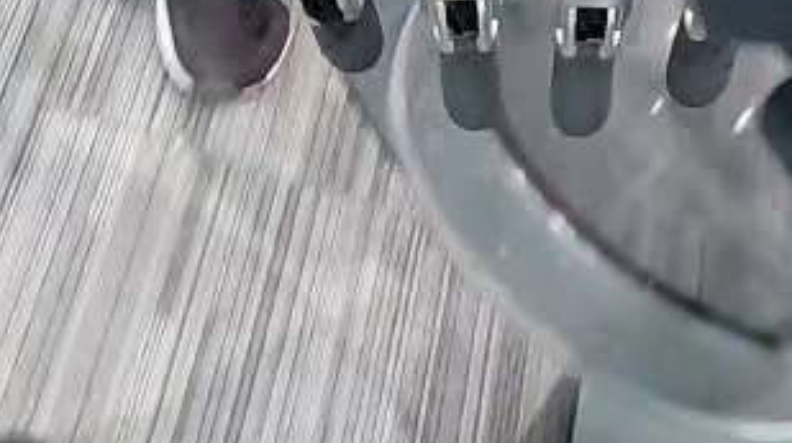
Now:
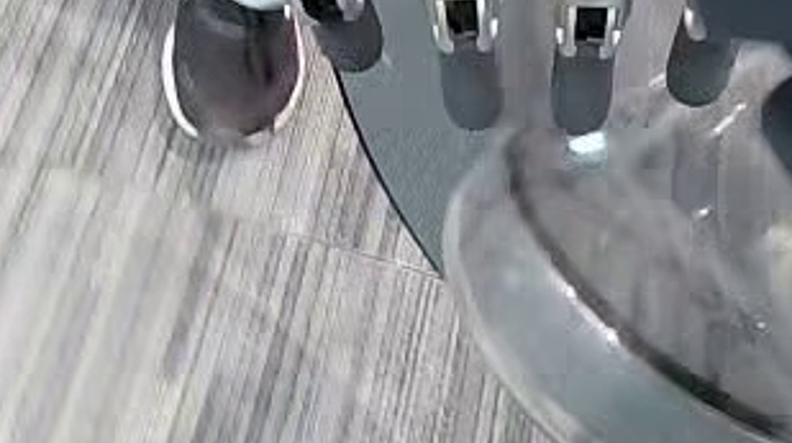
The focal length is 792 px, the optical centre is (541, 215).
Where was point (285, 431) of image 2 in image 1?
[280, 367]
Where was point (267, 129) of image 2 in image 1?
[260, 81]
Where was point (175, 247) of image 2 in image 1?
[170, 188]
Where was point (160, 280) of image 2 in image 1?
[158, 219]
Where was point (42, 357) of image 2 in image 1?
[44, 290]
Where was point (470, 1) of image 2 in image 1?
on the gripper
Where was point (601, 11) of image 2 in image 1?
on the gripper
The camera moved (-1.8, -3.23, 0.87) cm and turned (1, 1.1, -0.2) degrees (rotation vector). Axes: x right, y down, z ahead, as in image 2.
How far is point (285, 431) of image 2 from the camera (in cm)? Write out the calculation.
Same point in image 1: (280, 367)
Lens distortion: small
With the camera's turn undone = (280, 367) rotated by (-1, -1.1, 0.2) degrees = (262, 381)
Shift in y = 381 - 431 = -50 px
Pixels from centre = 381 - 215 = 166 px
Depth = (focal length * move down - pixels from centre * move ahead) / shift = (792 * (-3.23) - 166 * 0.87) / (-50) = (-2558.16 - 144.42) / (-50) = -2702.58 / (-50) = 54.1 cm
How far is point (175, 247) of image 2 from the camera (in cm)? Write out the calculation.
Same point in image 1: (170, 188)
Lens distortion: small
With the camera's turn undone = (170, 188) rotated by (-1, -1.1, 0.2) degrees = (152, 200)
Shift in y = 200 - 247 = -47 px
Pixels from centre = 200 - 215 = -15 px
Depth = (focal length * move down - pixels from centre * move ahead) / shift = (792 * (-3.23) - (-15) * 0.87) / (-47) = (-2558.16 - (-13.05)) / (-47) = -2545.11 / (-47) = 54.2 cm
